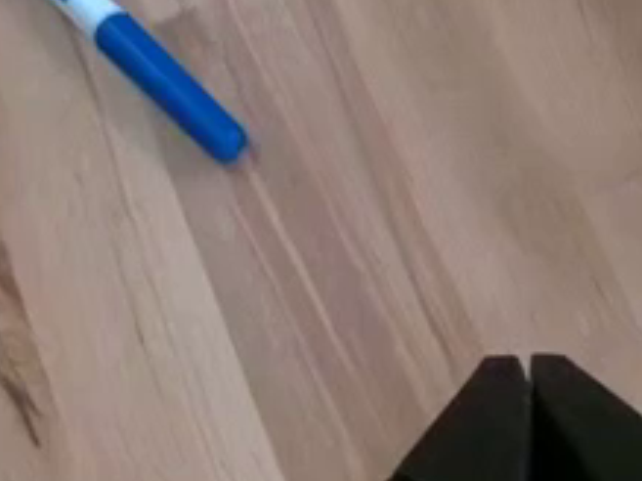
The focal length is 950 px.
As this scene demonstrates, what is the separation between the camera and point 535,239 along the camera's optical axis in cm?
21.7

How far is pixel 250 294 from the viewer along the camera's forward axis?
229 mm

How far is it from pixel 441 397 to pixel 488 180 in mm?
52

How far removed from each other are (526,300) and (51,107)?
12.9 centimetres

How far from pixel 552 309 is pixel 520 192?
0.094 ft

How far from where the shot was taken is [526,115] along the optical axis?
0.224 meters

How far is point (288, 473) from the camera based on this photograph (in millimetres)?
217

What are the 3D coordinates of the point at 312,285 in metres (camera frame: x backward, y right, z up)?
(-0.226, -0.001, -0.011)

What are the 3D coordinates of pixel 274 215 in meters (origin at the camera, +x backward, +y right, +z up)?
(-0.232, -0.010, 0.006)

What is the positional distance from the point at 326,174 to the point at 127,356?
0.064m

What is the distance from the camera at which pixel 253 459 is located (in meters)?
0.220

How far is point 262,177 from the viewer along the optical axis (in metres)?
0.235

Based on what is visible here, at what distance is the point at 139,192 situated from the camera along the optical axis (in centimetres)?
24.0

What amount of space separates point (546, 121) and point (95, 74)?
11.5 centimetres

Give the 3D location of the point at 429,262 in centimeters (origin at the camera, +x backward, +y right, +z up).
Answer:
(-22.1, 2.6, -0.5)

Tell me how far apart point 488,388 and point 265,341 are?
136mm

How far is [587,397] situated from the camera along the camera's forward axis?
89 mm

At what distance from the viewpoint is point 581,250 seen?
214mm
